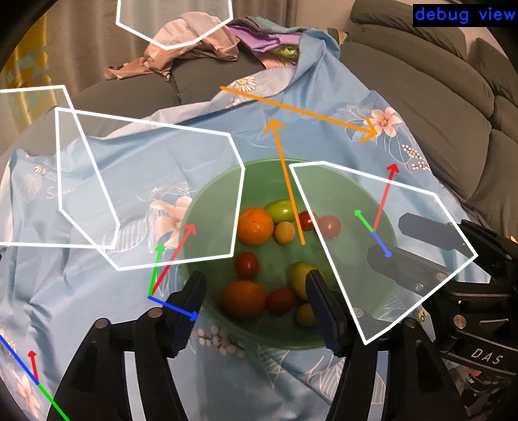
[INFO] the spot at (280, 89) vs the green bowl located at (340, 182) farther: the spot at (280, 89)
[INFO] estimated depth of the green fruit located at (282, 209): 24.8 centimeters
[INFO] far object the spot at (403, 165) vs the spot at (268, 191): the spot at (403, 165)
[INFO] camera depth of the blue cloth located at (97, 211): 27.0 centimeters
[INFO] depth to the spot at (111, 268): 20.5 centimeters
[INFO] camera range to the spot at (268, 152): 37.6 centimeters
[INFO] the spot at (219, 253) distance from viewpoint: 22.5 centimeters
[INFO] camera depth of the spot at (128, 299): 19.2 centimeters
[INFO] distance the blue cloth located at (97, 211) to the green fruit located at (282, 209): 31.8 centimeters
